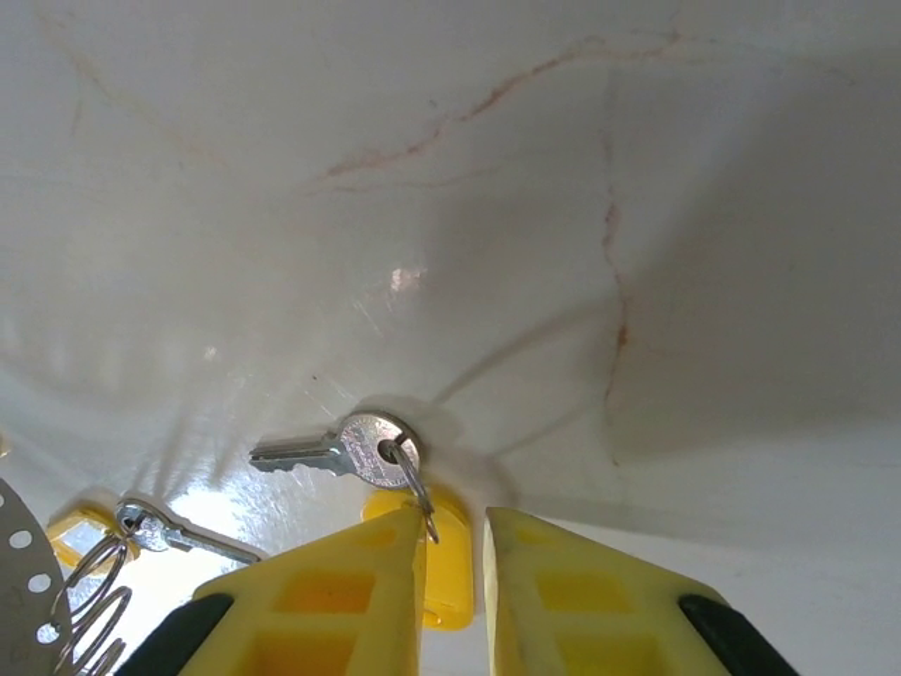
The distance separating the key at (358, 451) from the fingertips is 24 mm.
